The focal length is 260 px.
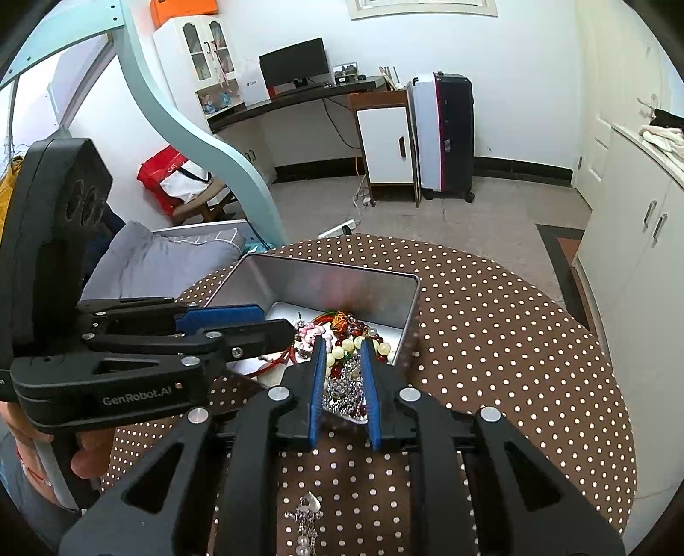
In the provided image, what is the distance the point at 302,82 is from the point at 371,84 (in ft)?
2.453

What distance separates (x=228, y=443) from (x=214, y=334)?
0.053 meters

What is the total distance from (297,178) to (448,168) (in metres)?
1.374

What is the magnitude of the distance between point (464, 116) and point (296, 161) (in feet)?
4.983

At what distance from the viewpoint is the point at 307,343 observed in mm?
209

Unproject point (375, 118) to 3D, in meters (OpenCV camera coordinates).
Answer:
(0.174, -0.831, 1.175)

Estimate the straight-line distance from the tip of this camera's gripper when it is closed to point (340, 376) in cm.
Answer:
6.1

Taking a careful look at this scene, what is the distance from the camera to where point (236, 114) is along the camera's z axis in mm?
1461

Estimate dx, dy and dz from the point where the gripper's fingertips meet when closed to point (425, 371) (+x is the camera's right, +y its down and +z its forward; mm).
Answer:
(59, 29, 49)

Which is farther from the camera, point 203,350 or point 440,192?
point 440,192

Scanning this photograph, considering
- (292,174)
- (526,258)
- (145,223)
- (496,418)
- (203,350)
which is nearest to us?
(496,418)

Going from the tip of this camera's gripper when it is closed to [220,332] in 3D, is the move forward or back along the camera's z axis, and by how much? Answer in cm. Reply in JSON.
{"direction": "back", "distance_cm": 2.3}

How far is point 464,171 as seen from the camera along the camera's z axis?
134.1 cm

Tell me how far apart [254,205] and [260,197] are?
0.133 feet

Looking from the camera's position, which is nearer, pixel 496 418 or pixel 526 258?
pixel 496 418

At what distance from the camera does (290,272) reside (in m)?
0.205

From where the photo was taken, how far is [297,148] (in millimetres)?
2068

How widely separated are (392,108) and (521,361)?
1328 millimetres

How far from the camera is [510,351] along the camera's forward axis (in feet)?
0.551

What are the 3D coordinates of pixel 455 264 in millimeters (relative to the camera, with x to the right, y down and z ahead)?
(111, -15, 240)

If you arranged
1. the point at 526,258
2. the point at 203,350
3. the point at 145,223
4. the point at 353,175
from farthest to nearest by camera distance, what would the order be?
the point at 353,175, the point at 145,223, the point at 526,258, the point at 203,350

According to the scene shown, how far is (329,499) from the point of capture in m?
0.127

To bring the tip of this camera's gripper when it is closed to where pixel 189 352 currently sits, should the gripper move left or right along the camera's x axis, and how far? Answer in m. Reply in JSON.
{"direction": "left", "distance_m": 0.059}

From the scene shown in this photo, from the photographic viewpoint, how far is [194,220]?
1.583m

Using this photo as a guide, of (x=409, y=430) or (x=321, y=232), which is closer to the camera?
(x=409, y=430)

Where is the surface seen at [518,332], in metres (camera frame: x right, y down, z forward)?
(0.142, 0.042, 0.175)

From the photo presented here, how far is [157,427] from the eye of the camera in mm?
176
